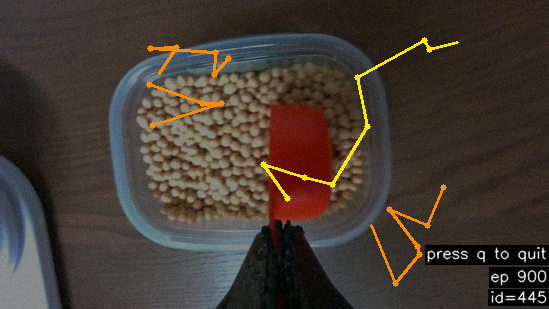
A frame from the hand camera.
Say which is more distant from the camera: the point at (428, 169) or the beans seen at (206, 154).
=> point at (428, 169)
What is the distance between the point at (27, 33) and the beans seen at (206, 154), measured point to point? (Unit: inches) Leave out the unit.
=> 8.9
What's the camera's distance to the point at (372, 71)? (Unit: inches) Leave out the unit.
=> 5.7
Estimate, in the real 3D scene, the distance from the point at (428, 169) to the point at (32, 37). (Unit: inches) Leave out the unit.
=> 14.3
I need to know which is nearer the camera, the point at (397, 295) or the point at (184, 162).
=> point at (184, 162)
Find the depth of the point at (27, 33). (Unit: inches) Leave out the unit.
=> 10.0
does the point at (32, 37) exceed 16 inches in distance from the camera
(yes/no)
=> No
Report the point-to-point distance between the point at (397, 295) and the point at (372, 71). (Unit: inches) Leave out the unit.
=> 7.1
